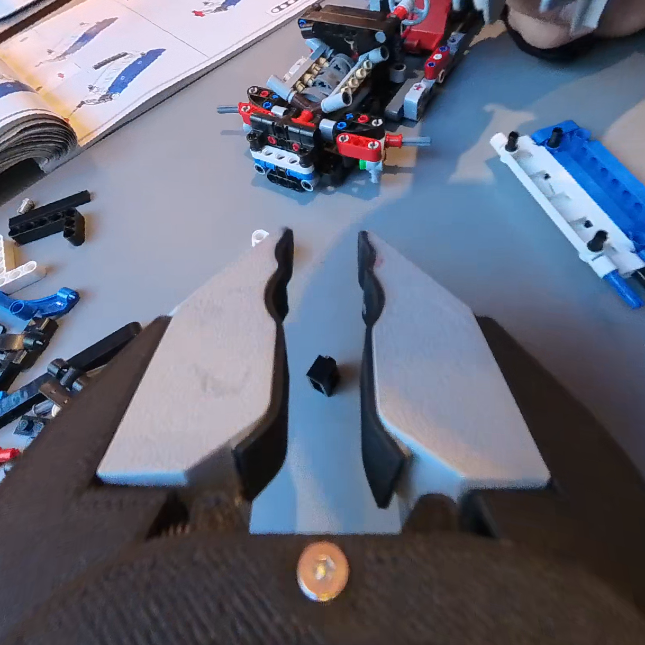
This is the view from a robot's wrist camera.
Input: Farther one, the partly built car at (347, 72) or point (626, 424)?
Output: The partly built car at (347, 72)
Input: In this photo, does point (400, 97) lie less than 100 mm from the point the shot was taken from? (yes/no)
Output: No
Input: farther from camera: point (465, 152) or point (118, 465)?
Output: Point (465, 152)
Input: How far back from the lens is point (475, 152)?
Output: Approx. 221 mm
Input: Looking at this photo, what's the depth of point (444, 23)?
Output: Approx. 229 mm
